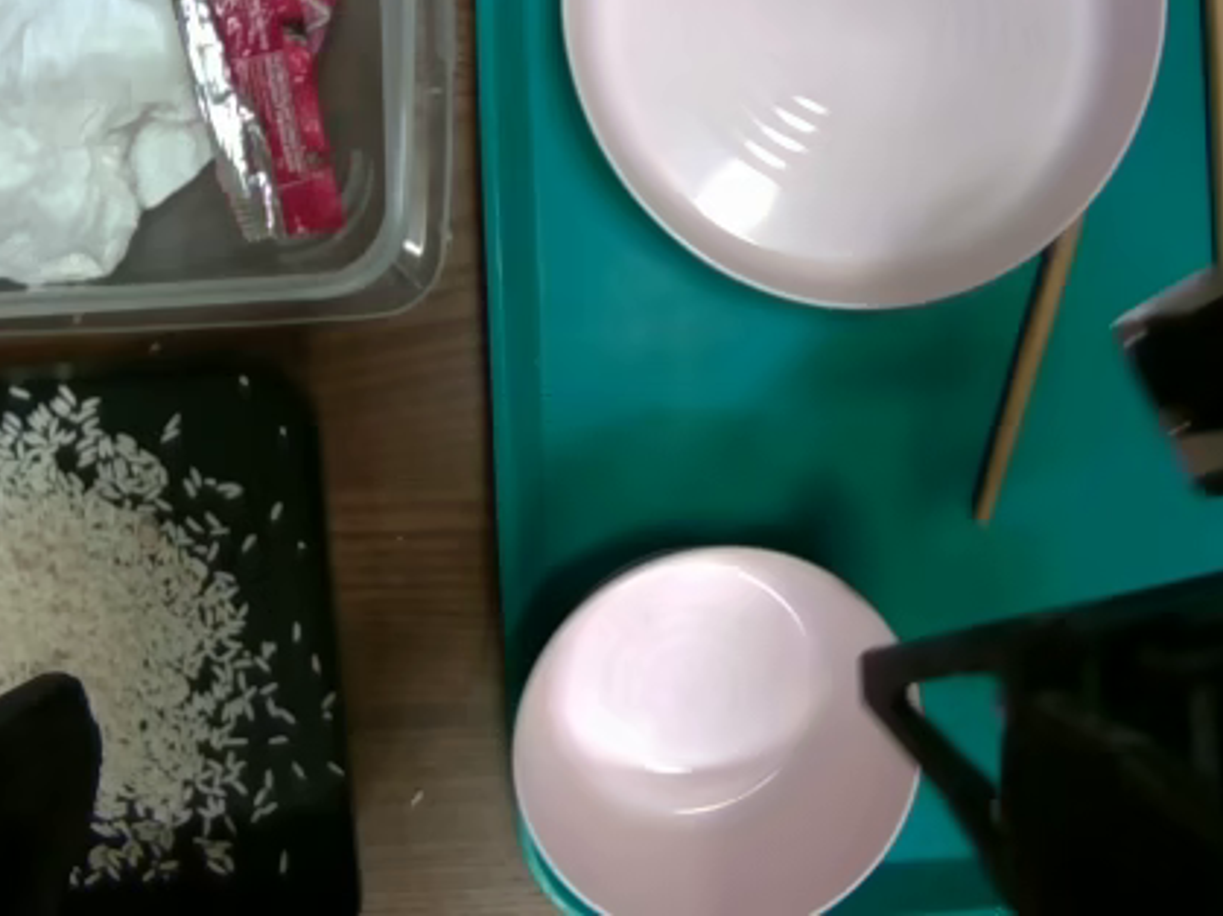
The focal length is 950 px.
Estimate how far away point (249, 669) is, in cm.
30.8
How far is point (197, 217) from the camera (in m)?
0.288
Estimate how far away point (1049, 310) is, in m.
0.312
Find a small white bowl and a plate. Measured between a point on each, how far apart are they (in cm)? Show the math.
Small white bowl: pixel (710, 768), depth ~ 31.8 cm
Plate: pixel (865, 30), depth ~ 30.1 cm
Offset across the image ~ 24.6 cm
Depth offset = 31.8 - 30.1 = 1.7 cm
Straight-line distance = sqrt(offset across the image**2 + depth offset**2) = sqrt(24.6**2 + 1.7**2) = 24.7 cm
